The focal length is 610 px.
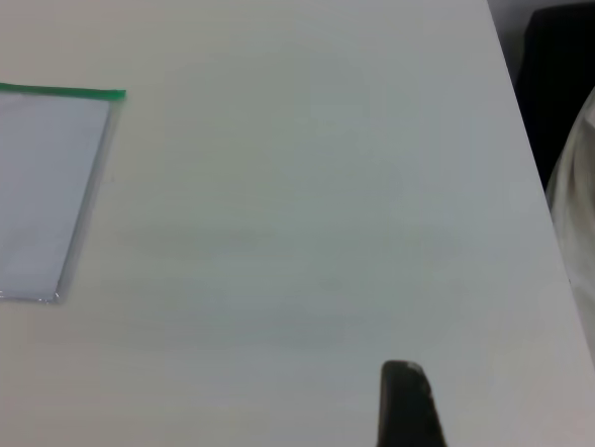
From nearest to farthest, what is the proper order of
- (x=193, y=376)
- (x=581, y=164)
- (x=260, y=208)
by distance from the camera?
(x=193, y=376) → (x=260, y=208) → (x=581, y=164)

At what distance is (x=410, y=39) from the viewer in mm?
680

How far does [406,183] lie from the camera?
1.894 ft

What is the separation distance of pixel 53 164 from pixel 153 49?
6.68 inches

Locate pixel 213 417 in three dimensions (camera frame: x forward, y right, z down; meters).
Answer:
(0.453, -0.062, 0.143)

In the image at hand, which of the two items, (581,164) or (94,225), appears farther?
(581,164)

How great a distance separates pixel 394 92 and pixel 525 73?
0.24 metres

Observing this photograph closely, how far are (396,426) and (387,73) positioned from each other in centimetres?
59.0

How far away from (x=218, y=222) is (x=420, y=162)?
0.666ft

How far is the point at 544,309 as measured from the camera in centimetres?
51.8

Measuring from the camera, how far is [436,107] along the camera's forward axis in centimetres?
63.0

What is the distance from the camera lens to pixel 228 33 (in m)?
0.67

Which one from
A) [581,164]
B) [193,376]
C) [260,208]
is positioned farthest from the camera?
[581,164]

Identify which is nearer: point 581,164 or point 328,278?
point 328,278

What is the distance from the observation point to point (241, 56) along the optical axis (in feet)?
2.14

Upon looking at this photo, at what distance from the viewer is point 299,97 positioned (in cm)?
62.5

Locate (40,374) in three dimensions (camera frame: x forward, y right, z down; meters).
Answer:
(0.461, -0.193, 0.114)

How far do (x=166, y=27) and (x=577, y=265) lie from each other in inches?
20.72

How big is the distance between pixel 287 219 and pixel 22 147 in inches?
10.01

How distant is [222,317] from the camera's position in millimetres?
494

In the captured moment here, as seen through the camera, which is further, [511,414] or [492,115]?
[492,115]

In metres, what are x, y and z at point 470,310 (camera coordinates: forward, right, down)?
(0.513, 0.143, 0.073)

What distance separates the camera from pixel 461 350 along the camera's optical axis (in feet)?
1.62
